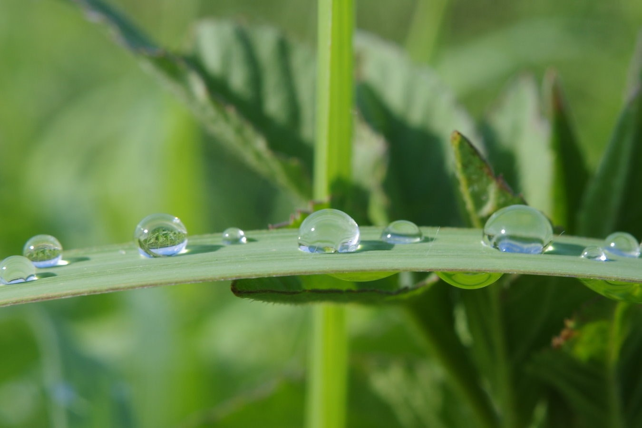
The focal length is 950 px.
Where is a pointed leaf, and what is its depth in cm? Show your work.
Pixel: (412, 130)
Endpoints: (381, 40), (443, 225)
Span in pixels = √((443 − 381)² + (225 − 40)²) = 195 px
Physical span ≈ 1.3 cm
Distance = focal length × physical span / span in pixels = 950 × 1.3 / 195 = 6.3 cm
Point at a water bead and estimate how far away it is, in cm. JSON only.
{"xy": [518, 230], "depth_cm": 4.3}
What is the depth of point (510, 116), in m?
0.061
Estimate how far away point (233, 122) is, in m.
0.057
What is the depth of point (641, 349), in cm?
5.2
